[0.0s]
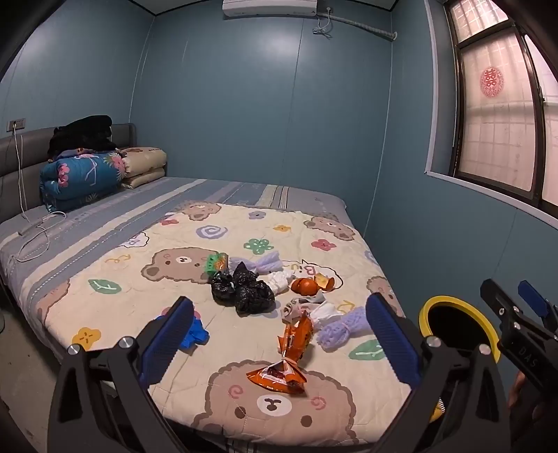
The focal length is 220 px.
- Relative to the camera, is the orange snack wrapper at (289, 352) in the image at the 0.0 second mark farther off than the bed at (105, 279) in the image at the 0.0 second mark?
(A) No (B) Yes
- A
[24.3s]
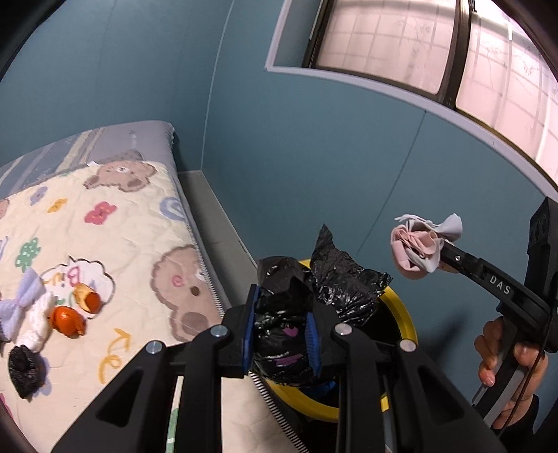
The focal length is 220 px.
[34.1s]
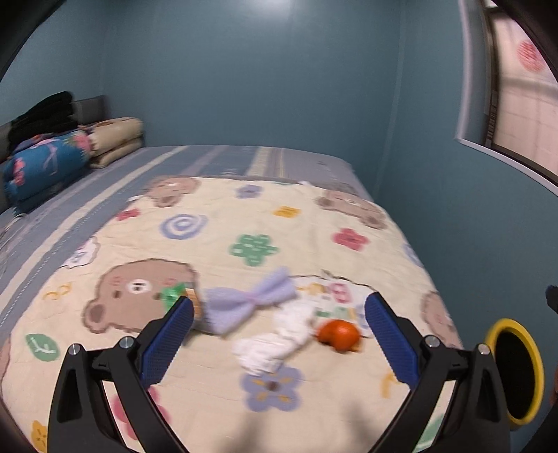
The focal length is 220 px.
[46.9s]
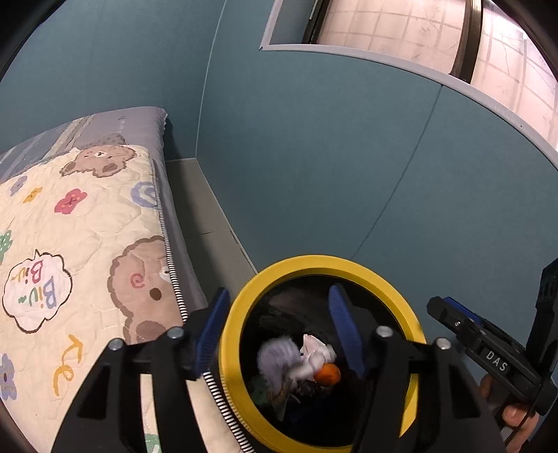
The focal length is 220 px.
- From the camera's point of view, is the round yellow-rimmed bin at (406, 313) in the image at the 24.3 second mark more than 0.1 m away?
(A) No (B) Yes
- B
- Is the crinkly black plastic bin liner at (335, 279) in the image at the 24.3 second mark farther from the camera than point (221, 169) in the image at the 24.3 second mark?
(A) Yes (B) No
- B
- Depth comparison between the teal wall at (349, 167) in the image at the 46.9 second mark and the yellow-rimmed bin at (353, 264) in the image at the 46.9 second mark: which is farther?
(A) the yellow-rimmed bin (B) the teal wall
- B
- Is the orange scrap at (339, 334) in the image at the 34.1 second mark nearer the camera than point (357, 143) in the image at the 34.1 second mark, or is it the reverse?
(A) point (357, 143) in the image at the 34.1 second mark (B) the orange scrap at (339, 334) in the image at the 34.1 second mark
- B
